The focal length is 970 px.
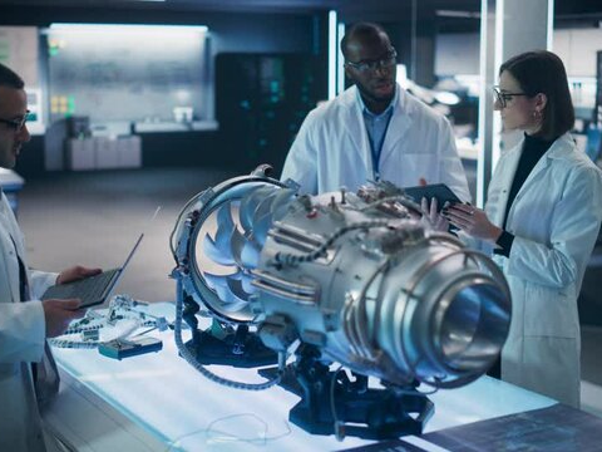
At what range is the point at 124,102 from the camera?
13833 millimetres

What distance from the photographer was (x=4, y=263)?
2.06 metres

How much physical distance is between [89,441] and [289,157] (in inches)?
60.6

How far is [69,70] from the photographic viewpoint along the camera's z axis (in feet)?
44.0

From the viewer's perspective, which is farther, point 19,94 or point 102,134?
point 102,134

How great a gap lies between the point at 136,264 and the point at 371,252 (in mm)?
6649

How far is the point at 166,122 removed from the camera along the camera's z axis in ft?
46.3

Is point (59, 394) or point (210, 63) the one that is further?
point (210, 63)

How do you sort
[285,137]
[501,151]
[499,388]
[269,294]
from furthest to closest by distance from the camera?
[285,137] → [501,151] → [499,388] → [269,294]

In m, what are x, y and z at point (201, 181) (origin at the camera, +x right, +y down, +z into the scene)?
(-1.33, -0.60, 13.00)

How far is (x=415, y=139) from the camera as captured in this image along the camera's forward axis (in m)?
3.14

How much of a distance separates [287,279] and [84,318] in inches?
44.5

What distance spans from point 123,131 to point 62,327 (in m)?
12.2

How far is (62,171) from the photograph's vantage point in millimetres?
13584

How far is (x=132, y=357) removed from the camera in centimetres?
236

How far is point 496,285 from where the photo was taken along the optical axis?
158 cm

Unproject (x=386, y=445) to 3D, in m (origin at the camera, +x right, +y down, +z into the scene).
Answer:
(0.16, 0.40, 1.78)

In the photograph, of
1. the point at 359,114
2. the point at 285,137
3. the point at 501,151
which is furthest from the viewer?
the point at 285,137

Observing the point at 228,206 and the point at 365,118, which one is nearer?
the point at 228,206

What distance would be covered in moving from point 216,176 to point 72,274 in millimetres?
11053

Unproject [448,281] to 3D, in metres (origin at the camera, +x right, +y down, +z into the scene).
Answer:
(0.23, 0.09, 1.50)

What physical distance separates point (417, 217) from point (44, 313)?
0.80m

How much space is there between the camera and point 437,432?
1830 millimetres
